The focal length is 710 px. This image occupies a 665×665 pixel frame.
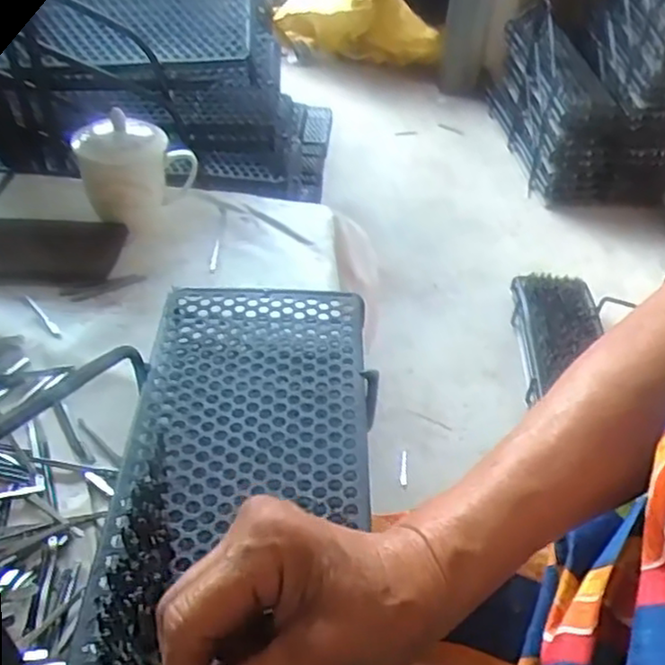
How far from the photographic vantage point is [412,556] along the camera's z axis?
0.927 feet

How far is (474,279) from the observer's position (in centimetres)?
166.7

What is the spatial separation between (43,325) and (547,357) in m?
0.979

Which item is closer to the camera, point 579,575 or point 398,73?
point 579,575

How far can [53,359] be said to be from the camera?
56.9 centimetres

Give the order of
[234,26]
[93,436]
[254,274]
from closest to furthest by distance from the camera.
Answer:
[93,436] < [254,274] < [234,26]

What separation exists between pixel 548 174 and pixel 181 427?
1640 millimetres

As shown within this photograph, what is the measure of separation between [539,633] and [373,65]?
254.1 cm

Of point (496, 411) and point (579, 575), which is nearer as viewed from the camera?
point (579, 575)

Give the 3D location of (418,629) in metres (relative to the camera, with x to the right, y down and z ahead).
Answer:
(0.032, 0.112, 0.266)

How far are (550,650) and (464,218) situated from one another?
1.643 meters

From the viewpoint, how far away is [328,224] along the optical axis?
727 mm

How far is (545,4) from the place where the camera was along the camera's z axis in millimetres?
1985

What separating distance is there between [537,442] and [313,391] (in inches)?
7.17

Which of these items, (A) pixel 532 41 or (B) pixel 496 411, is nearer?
(B) pixel 496 411

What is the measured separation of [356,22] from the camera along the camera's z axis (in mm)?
2540

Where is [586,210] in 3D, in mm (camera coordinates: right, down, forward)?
(674, -323, 1871)

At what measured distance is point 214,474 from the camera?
16.42 inches

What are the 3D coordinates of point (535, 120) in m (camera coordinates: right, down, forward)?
(0.571, -0.597, 1.989)

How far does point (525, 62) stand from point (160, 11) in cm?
169.6

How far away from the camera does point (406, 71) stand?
102.74 inches

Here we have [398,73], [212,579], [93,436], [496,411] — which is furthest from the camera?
[398,73]

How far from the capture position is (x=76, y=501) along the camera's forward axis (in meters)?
0.475
